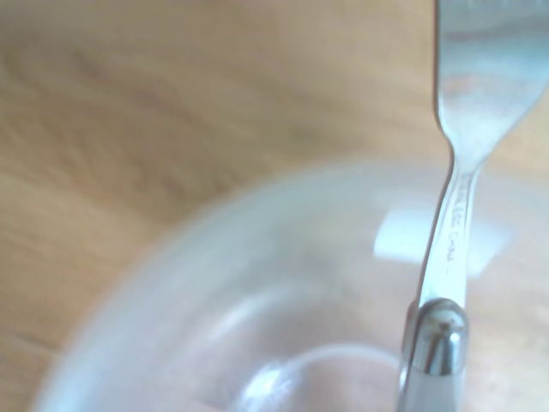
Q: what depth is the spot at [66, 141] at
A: That's 0.202 m.
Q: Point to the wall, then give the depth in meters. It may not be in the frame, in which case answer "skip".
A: skip
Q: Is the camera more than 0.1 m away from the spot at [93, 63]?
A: yep
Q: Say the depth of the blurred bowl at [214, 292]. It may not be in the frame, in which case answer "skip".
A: The depth is 0.199 m.
